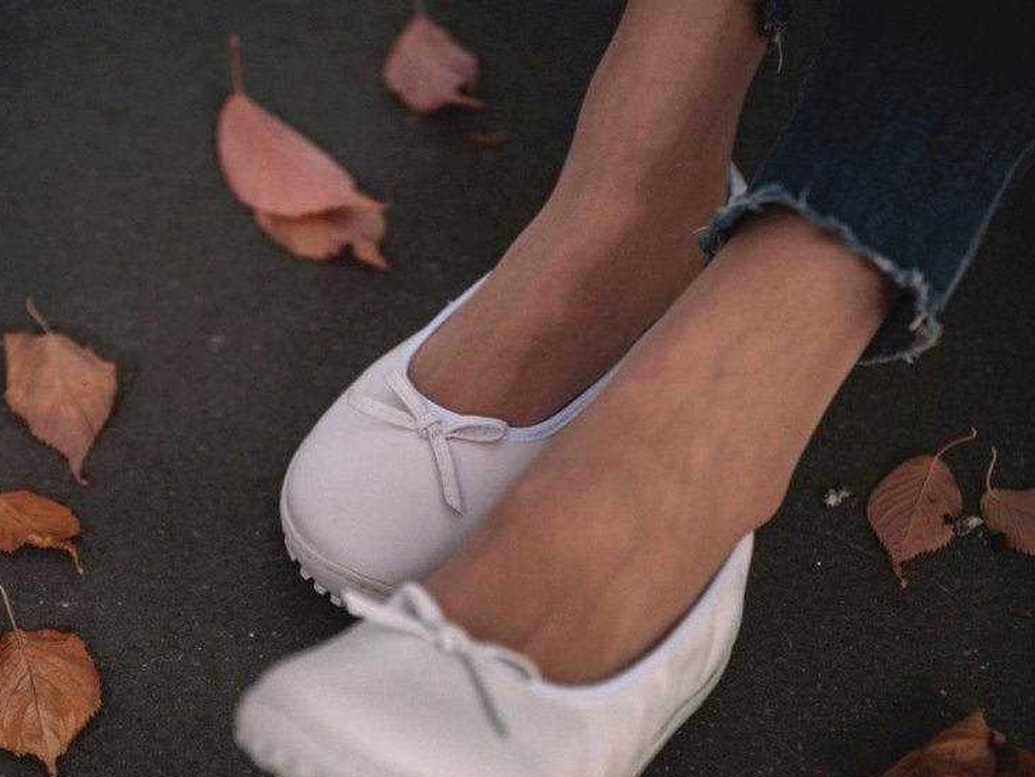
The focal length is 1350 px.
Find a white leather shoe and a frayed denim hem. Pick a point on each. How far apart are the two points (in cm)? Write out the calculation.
White leather shoe: at (478, 723), depth ~ 49.9 cm
Frayed denim hem: at (910, 279), depth ~ 51.9 cm
Offset in the image plane ~ 23.6 cm
Depth offset = 51.9 - 49.9 = 2.0 cm
Distance = sqrt(offset in the image plane**2 + depth offset**2) = sqrt(23.6**2 + 2.0**2) = 23.7 cm
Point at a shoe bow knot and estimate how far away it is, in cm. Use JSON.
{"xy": [442, 637], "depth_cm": 50.5}
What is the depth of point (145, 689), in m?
0.65
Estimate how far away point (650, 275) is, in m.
0.67
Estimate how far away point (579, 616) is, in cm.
53.9
